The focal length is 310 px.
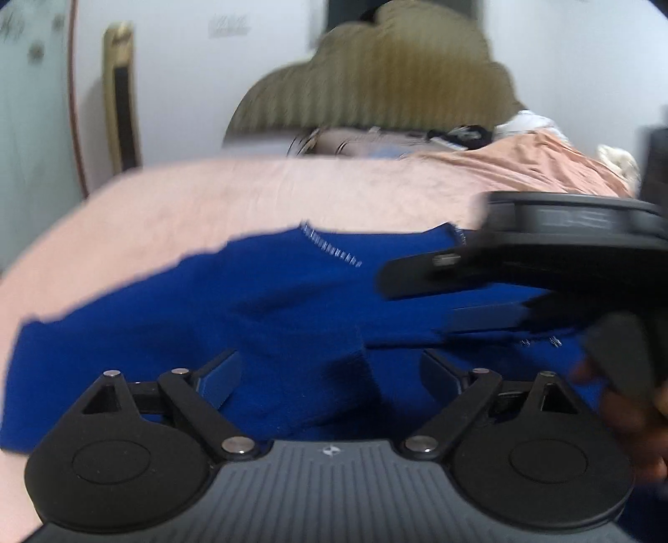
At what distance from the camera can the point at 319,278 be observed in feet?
0.78

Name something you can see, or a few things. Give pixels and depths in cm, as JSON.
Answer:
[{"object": "blue knit sweater", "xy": [259, 309], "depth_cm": 20.8}, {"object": "pink bedspread", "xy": [209, 200], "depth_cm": 40.2}, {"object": "olive striped headboard", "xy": [376, 79], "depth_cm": 129.6}]

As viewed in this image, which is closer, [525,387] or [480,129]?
[525,387]

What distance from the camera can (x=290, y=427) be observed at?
5.37 inches

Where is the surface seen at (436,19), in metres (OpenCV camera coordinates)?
(0.549, -1.373, 1.161)

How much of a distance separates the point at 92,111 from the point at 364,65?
128.9 centimetres

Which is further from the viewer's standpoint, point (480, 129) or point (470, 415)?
point (480, 129)

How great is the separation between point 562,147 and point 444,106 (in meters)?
0.93

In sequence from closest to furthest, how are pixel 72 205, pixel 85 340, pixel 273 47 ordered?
1. pixel 85 340
2. pixel 72 205
3. pixel 273 47

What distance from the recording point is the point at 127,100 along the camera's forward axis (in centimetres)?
81.7

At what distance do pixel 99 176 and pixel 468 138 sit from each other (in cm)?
163.3

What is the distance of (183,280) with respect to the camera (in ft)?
0.73

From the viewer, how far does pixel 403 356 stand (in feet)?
0.59

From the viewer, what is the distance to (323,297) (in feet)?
0.73

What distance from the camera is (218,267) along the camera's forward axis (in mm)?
239

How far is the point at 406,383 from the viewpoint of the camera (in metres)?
0.16

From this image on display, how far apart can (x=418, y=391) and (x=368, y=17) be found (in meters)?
1.74

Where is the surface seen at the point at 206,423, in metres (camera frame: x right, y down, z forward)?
(-0.031, 0.036, 0.066)
